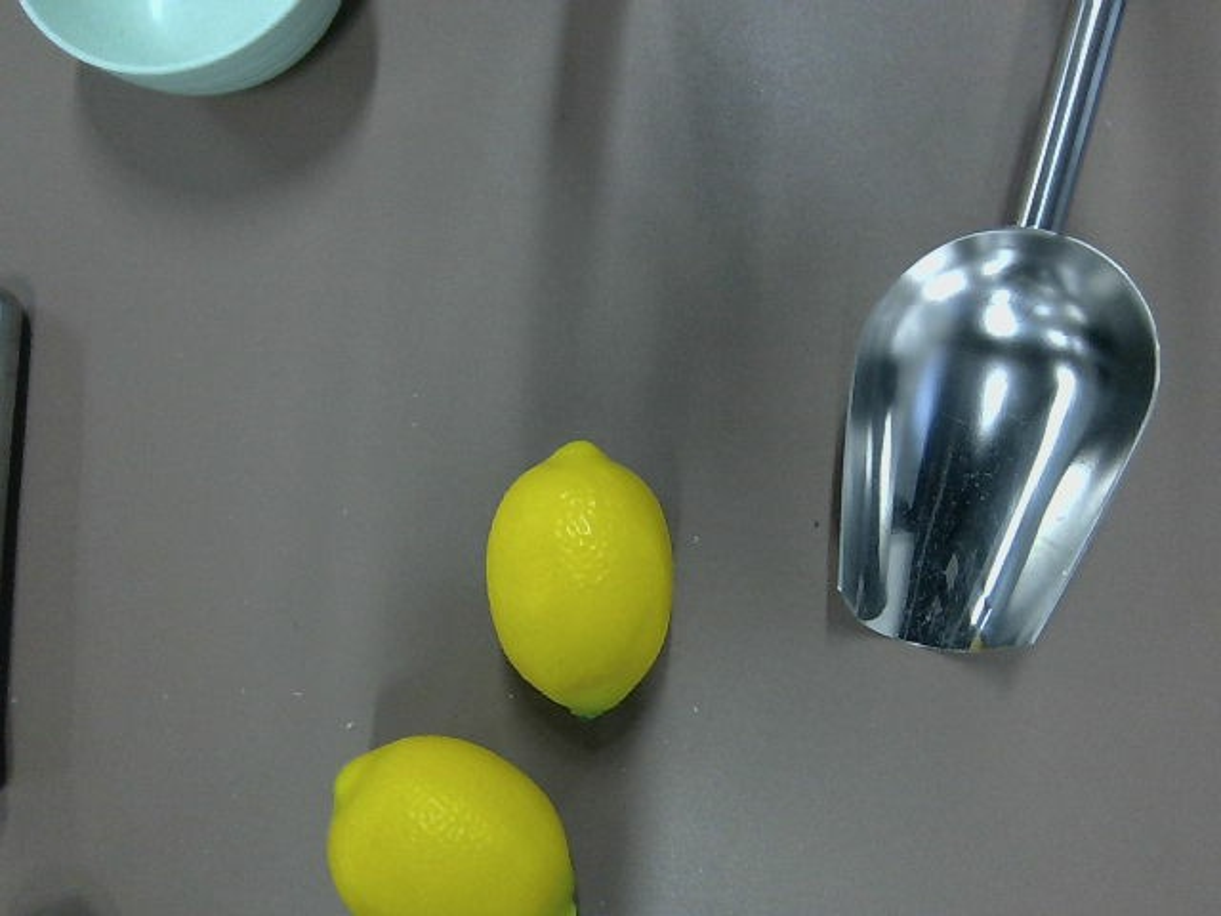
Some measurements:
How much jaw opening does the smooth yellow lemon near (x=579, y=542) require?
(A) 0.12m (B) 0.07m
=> B
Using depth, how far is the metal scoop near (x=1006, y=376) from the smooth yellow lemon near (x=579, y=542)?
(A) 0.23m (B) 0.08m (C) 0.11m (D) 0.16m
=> D
